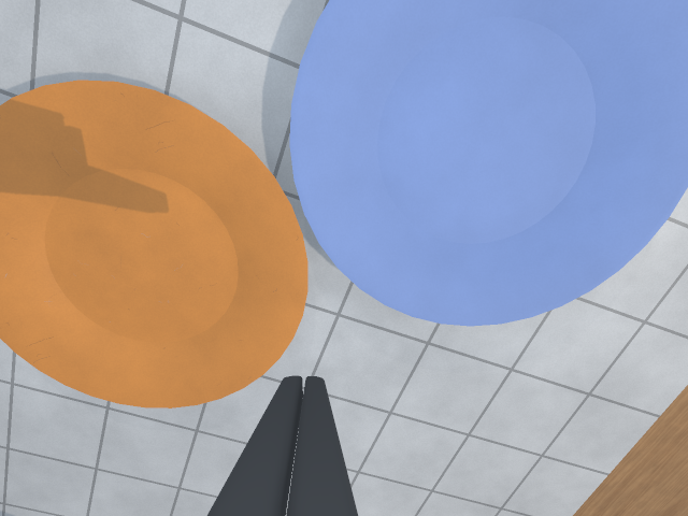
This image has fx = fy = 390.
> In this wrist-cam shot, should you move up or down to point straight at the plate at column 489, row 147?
up
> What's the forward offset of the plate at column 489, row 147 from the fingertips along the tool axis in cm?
around 10.6 centimeters
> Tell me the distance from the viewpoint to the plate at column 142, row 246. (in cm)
around 19.6 centimeters
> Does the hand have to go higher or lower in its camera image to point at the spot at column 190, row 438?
down
